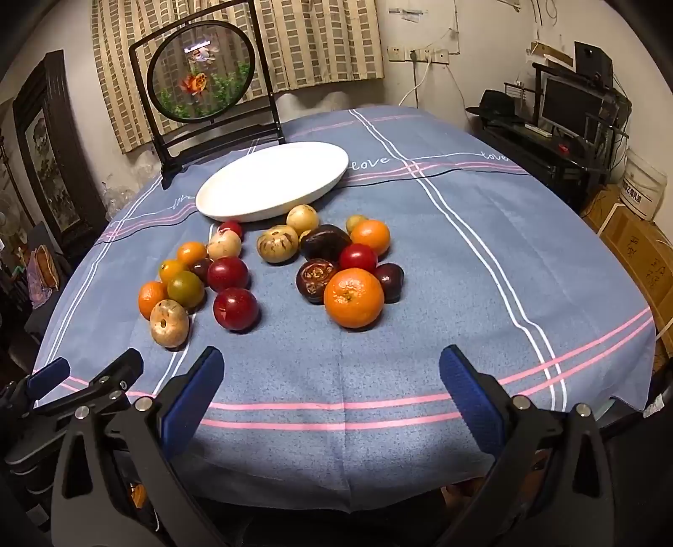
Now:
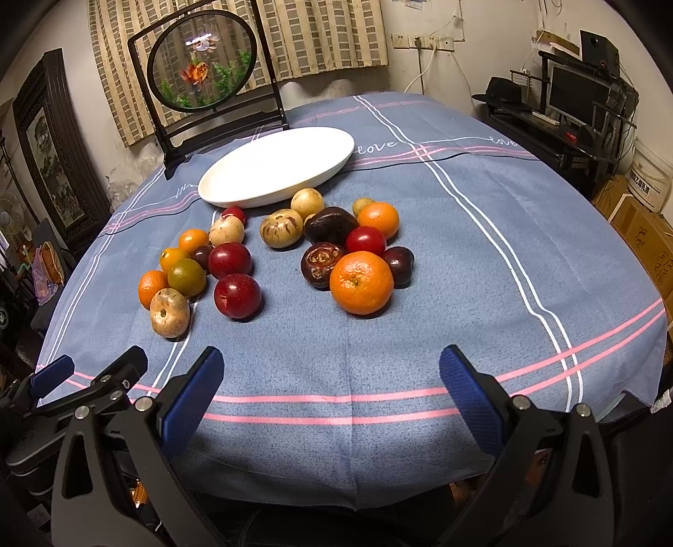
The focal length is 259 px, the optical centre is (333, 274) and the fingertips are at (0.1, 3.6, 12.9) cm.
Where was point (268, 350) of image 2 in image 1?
[265, 360]
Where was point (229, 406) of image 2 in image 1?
[228, 413]
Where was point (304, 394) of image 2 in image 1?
[300, 402]
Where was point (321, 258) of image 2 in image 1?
[315, 274]
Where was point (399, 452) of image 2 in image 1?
[390, 455]
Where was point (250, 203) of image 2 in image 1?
[247, 218]
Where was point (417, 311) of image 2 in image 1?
[406, 323]
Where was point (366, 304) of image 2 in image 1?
[358, 318]
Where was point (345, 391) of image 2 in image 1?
[338, 399]
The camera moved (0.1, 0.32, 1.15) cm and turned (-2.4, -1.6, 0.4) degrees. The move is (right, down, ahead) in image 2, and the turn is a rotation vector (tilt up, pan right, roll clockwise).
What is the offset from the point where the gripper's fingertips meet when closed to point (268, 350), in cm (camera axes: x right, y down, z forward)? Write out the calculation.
In image 1: (265, 360)
Lens distortion: small
Corrected for the turn = (265, 360) rotated by (2.4, 1.6, -0.4) degrees = (274, 348)
Disparity in x = 274 - 268 = 6 px, too small to triangulate
Depth ≈ 17.6 cm
Right of the camera ≈ -4.7 cm
Down from the camera ≈ 5.4 cm
From the fingertips = (right, down, depth) - fingertips = (-4.7, 5.4, 17.6) - (0.1, 3.6, 12.9) = (-4.8, 1.8, 4.7) cm
Between the fingers? no
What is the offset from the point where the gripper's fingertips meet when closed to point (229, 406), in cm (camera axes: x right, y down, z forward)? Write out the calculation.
In image 1: (228, 413)
Lens distortion: too large to triangulate
Depth ≈ 14.7 cm
Right of the camera ≈ -7.0 cm
Down from the camera ≈ 8.8 cm
From the fingertips = (right, down, depth) - fingertips = (-7.0, 8.8, 14.7) - (0.1, 3.6, 12.9) = (-7.1, 5.2, 1.8) cm
Between the fingers? no
